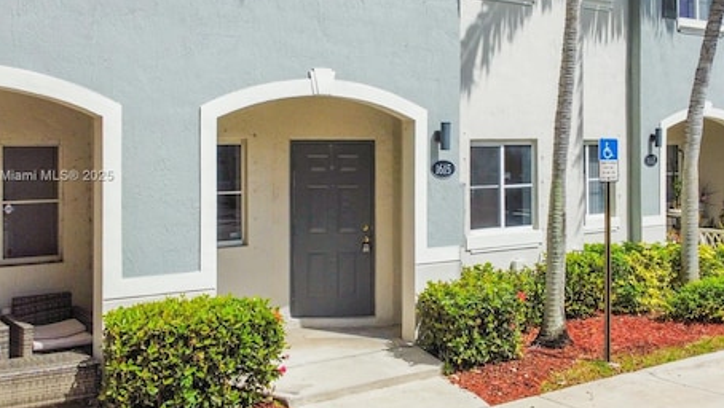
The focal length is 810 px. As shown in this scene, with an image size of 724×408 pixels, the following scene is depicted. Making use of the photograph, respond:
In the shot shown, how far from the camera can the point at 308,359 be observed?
992cm

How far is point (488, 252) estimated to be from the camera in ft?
39.8

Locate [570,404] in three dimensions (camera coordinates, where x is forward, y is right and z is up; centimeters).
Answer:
(853, 220, -211)

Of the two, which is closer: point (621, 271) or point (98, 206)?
point (98, 206)

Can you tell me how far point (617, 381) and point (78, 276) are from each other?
657cm

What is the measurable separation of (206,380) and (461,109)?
580cm

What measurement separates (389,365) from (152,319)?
300cm

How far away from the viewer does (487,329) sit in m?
9.66

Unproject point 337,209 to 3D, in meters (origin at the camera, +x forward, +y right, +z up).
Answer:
(11.53, -0.34, -0.08)

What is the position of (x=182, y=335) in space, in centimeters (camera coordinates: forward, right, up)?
(791, -170, -125)

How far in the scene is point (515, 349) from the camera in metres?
9.82

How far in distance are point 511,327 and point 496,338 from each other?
25cm

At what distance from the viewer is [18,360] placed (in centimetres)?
840

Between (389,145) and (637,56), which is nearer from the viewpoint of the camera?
(389,145)

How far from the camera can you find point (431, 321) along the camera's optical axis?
998 cm

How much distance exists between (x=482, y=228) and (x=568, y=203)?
1.84 metres

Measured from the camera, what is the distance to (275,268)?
37.2 ft

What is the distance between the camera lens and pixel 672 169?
55.3ft

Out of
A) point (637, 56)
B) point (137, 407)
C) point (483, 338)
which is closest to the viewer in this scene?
point (137, 407)

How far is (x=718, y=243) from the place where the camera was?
15.4 m

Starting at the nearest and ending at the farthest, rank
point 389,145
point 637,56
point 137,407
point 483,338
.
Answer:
point 137,407
point 483,338
point 389,145
point 637,56

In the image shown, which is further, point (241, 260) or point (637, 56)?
point (637, 56)

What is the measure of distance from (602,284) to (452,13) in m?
4.66
